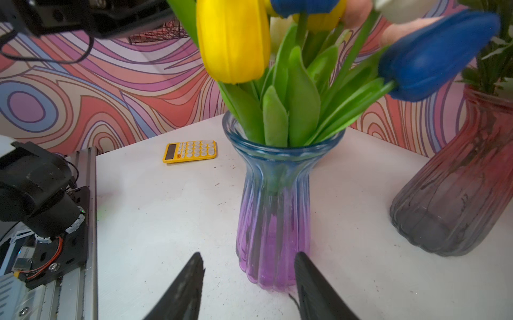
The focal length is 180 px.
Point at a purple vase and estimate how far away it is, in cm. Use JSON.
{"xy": [273, 232], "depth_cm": 19.3}
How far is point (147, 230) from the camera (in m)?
0.332
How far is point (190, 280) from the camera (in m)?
0.071
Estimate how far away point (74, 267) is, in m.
0.282
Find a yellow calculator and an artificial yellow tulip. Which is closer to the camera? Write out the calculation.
Yellow calculator: pixel (191, 150), depth ≈ 50.5 cm
Artificial yellow tulip: pixel (234, 37), depth ≈ 7.9 cm
Depths: 7.9 < 50.5
Closer: artificial yellow tulip
